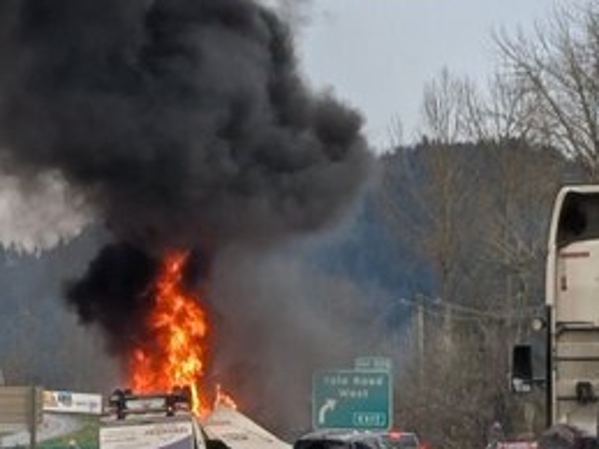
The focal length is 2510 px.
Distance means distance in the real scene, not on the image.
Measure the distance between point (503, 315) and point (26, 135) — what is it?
21.8m

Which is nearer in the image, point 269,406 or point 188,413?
point 188,413

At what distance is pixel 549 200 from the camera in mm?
72280

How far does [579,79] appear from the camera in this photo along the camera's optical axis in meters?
69.7

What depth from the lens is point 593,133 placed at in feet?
228

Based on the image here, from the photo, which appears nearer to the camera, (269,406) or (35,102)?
(35,102)

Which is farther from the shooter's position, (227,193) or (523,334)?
(523,334)

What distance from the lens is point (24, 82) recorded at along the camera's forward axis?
63.0m

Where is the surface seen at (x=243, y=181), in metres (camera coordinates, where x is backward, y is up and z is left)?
(-65.02, 1.11, 1.43)

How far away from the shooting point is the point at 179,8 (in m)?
64.2

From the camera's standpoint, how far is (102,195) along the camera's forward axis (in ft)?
216

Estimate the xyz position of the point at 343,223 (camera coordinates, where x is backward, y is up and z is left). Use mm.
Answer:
(-69450, 33, -1207)

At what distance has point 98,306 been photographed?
69.1m

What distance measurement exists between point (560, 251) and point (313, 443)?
3280cm

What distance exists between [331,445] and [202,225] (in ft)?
35.8

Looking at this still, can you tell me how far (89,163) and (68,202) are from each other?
8.00 ft

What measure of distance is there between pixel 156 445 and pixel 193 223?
34.8ft

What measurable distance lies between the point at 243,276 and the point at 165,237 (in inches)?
157

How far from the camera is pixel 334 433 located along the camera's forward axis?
58.1 meters

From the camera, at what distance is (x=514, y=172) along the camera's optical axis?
76420 mm

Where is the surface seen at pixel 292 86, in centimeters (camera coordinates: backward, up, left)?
(-6722, 368, 18)
